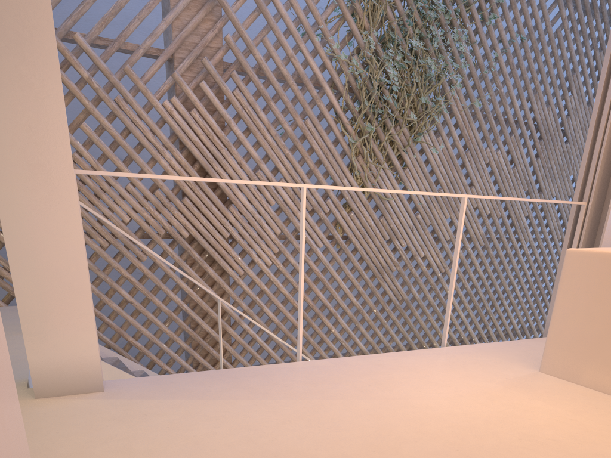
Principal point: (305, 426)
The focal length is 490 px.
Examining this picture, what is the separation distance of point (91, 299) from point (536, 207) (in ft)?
12.5

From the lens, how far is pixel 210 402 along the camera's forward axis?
1.15m

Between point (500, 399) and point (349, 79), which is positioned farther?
point (349, 79)

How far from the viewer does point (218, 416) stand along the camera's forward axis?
3.50 feet

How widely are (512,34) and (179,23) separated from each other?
7.21ft

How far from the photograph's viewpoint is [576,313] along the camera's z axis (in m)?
1.34

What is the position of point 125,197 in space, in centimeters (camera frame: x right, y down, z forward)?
(-84, -107, 229)

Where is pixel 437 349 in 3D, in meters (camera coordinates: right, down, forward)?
(0.45, -0.26, 1.69)

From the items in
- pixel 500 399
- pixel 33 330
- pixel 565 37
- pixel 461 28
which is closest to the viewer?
pixel 33 330

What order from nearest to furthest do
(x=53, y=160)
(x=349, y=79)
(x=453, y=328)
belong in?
(x=53, y=160)
(x=349, y=79)
(x=453, y=328)

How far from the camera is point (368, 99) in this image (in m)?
2.82

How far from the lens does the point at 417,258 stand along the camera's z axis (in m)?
3.35

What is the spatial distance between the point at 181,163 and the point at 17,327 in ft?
3.83

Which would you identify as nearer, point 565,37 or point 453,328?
point 565,37

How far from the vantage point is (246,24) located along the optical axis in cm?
236

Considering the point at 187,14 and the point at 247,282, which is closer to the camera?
the point at 187,14

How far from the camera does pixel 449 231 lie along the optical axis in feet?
11.2

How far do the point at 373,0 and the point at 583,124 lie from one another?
85.2 inches

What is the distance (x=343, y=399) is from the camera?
1.19 m

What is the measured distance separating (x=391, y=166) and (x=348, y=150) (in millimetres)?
366

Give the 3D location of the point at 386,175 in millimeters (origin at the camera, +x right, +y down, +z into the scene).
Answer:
(497, -1542, 3019)

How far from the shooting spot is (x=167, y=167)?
7.67 feet

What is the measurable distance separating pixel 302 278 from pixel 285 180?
1629 mm
